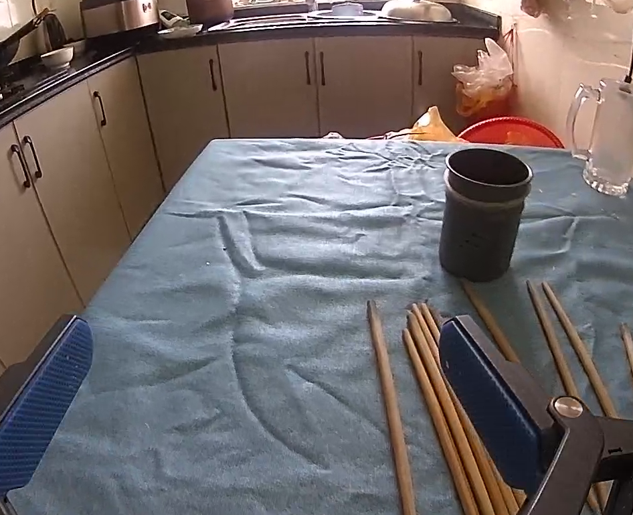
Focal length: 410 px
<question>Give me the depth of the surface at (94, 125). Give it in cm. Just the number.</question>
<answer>119.3</answer>
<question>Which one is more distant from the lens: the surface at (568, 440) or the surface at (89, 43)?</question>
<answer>surface at (89, 43)</answer>
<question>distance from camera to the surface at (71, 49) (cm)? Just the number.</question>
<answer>117.6</answer>
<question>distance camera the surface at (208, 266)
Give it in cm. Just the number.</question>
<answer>39.5</answer>
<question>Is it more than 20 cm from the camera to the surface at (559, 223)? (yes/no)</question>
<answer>yes</answer>
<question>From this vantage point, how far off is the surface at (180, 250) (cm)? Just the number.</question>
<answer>41.7</answer>
